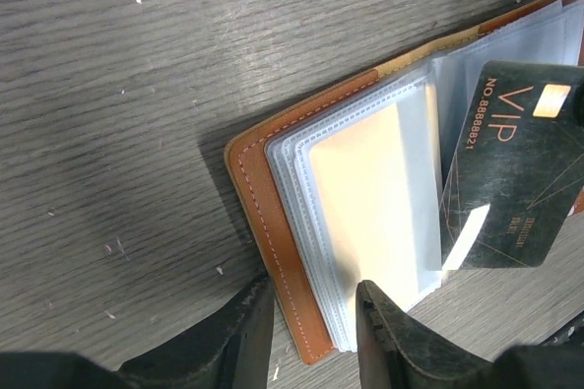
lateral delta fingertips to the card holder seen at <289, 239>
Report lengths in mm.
7 mm left
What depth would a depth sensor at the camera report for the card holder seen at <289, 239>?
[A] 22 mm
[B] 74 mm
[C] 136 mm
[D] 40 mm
[C] 136 mm
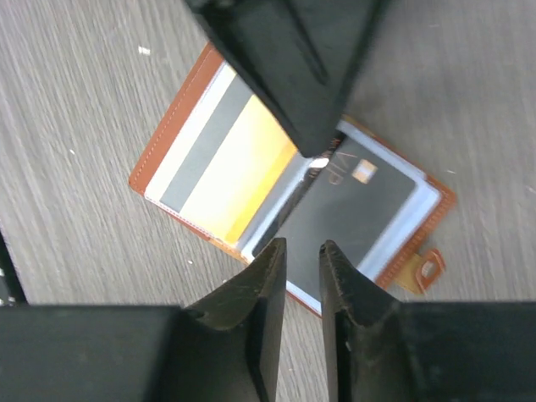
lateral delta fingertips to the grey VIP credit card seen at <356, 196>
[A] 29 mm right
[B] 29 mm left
[A] 29 mm right
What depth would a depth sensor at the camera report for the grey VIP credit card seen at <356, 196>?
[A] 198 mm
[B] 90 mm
[A] 198 mm
